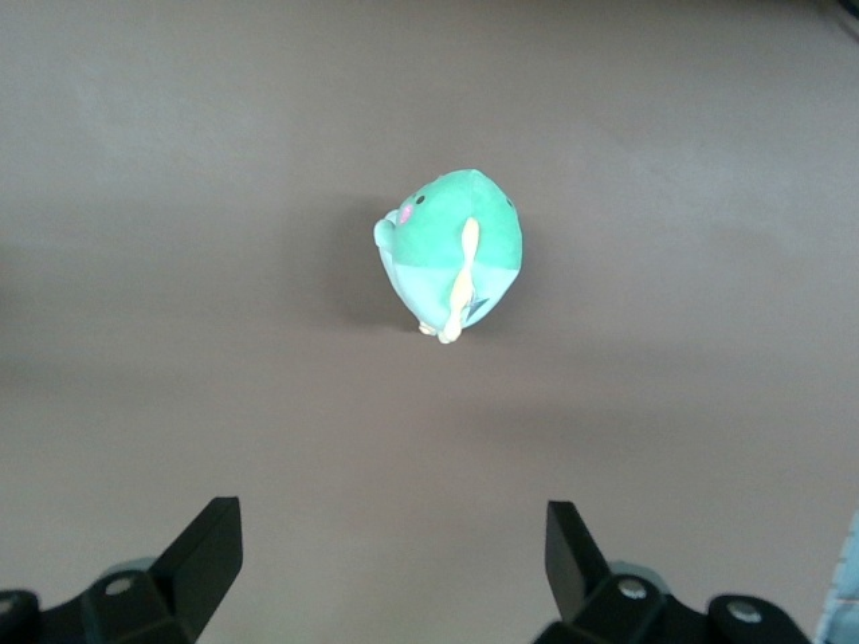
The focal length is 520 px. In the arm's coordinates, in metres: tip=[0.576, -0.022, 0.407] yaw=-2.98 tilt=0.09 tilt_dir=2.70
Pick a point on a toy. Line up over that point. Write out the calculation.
Toy: at (450, 255)
Where the gripper would land: (391, 317)
Gap right in the image ~ 0.043 m
Gap up in the image ~ 0.072 m
Image right, in the arm's axes = (cos(yaw), sin(yaw)) = (cos(-2.98), sin(-2.98)) = (-0.987, -0.161)
Image up, in the arm's axes = (-sin(yaw), cos(yaw)) = (0.161, -0.987)
Move = gap right * image right + gap up * image up = 0.043 * (-0.987, -0.161) + 0.072 * (0.161, -0.987) = (-0.031, -0.078) m
Target = tip + move = (0.576, -0.022) + (-0.031, -0.078) = (0.545, -0.100) m
Length of the move = sqrt((-0.031)**2 + (-0.078)**2) = 0.084 m
Already lined up (within 0.02 m)? 0.084 >= 0.02, so no
